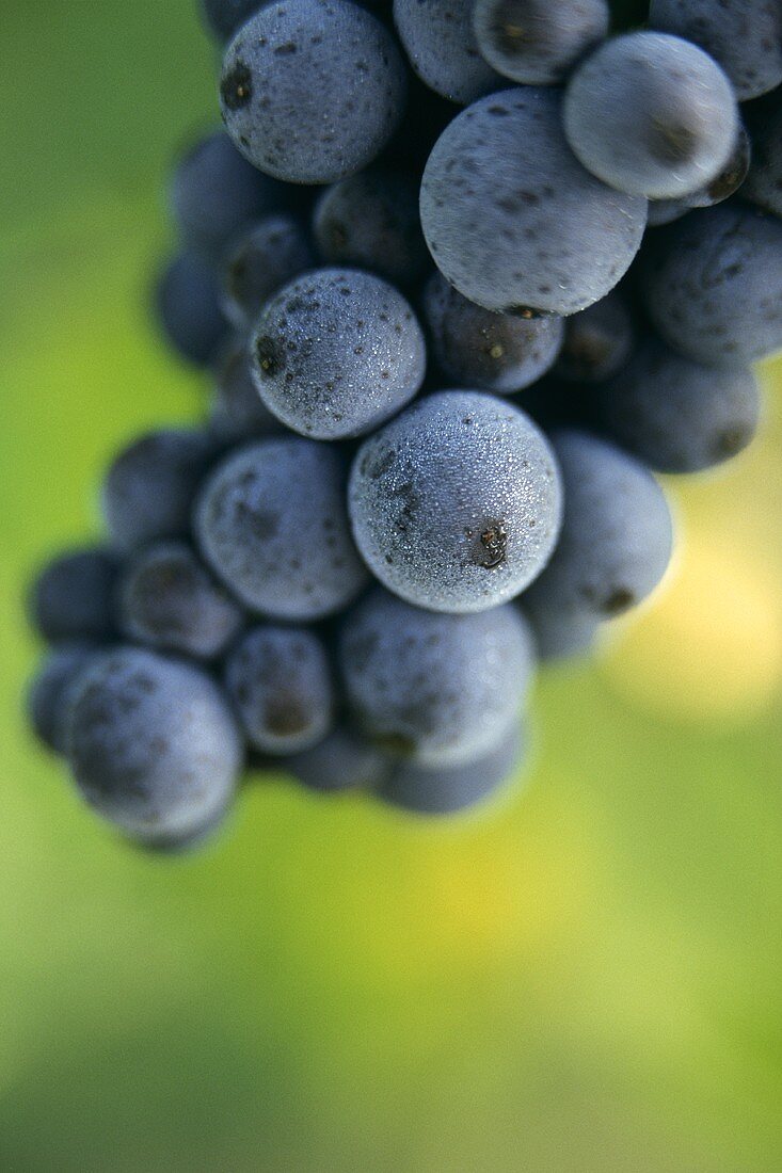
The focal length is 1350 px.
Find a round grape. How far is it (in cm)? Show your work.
Pixel: (524, 210)
Edges: (453, 121), (594, 300)
Span in pixels = sqrt((594 - 453)^2 + (300 - 121)^2) = 228 px
True span ≈ 1.5 cm
Distance from the camera = focal length * true span / span in pixels = 1350 * 1.5 / 228 = 8.9 cm
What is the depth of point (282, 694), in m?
0.114
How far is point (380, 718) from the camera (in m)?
0.114
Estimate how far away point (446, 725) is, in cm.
11.2
